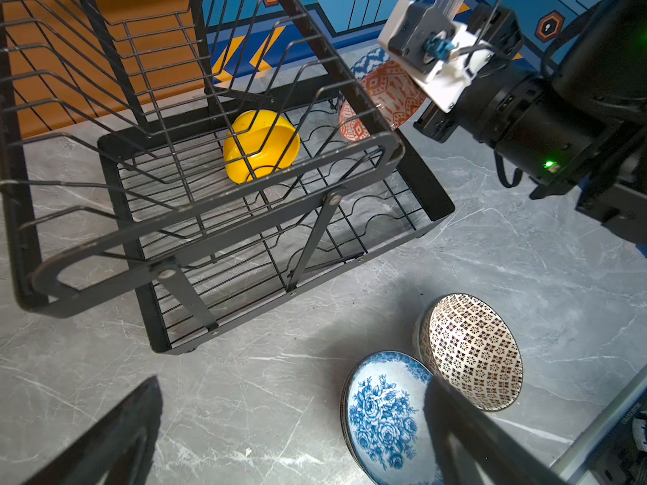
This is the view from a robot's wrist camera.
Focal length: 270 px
The distance separating the yellow bowl at [252, 128] from the fingertips is 0.303 m.
Measured sideways from the fingers, the position of the blue-and-white floral ceramic bowl at [384, 391] is 0.106 m right.
Depth-wise, along the approach, the dish rack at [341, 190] lies in front of the fingers by 0.090 m.
The approach depth from the fingertips to the blue-and-white floral ceramic bowl at [384, 391] is about 0.146 m.
For the fingers to line up with the dish rack, the hand should shift 0.028 m right.
In image space, the end effector points at the dish rack after moving up.
